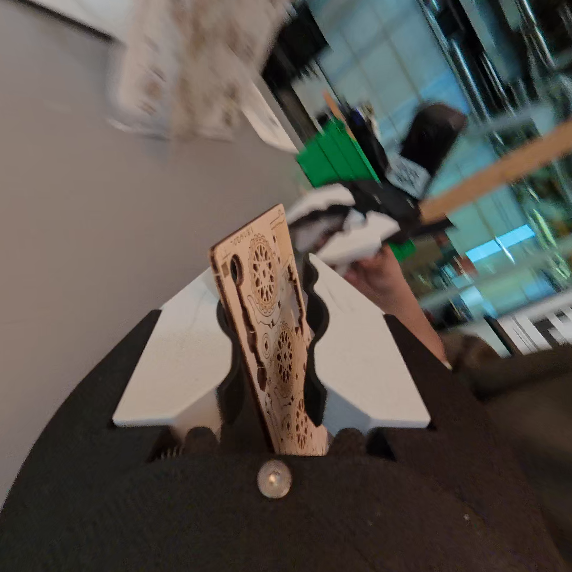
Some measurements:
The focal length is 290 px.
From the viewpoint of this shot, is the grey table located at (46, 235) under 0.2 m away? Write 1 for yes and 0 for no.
1
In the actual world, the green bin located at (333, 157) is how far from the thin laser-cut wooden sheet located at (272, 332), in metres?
0.482
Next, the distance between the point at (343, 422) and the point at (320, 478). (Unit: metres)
0.021
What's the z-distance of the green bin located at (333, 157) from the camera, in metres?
0.525
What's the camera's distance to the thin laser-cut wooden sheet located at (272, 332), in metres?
0.126
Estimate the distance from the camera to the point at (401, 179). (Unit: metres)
0.297
